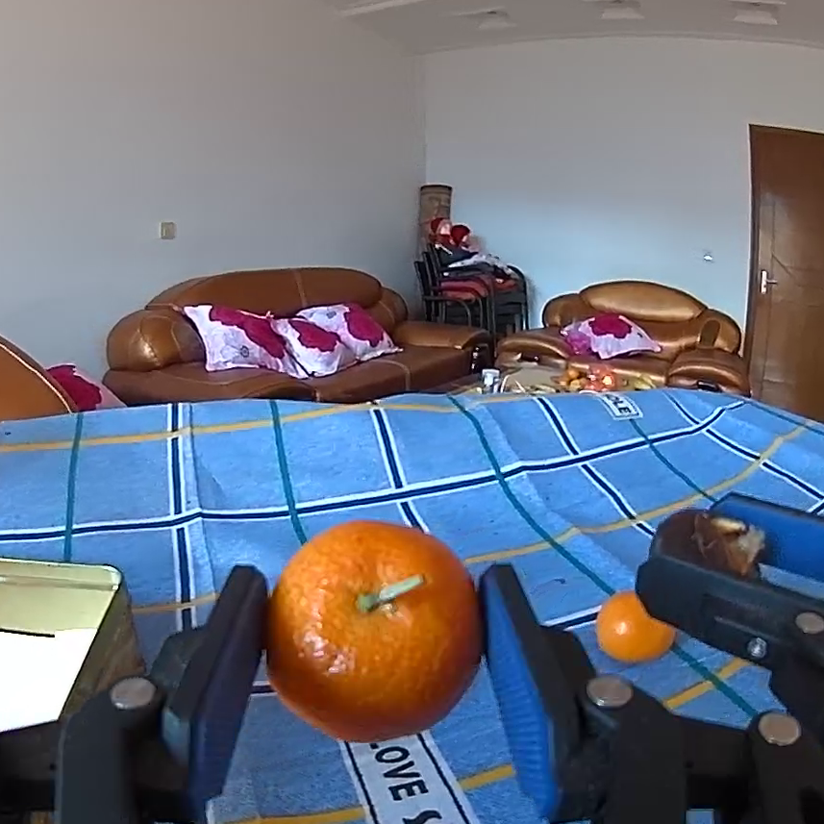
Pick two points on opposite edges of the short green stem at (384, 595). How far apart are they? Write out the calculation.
True span ≈ 1.3 cm
Edges: (357, 605), (423, 583)
Span in pixels = √((423 − 357)² + (605 − 583)²) = 70 px
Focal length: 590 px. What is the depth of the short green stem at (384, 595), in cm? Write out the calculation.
Distance = focal length × true span / span in pixels = 590 × 1.3 / 70 = 11.0 cm
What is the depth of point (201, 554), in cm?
34.9
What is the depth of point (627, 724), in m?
0.07
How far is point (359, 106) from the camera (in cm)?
374.7
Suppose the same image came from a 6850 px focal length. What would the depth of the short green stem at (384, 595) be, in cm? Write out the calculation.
Distance = focal length × true span / span in pixels = 6850 × 1.3 / 70 = 127.2 cm
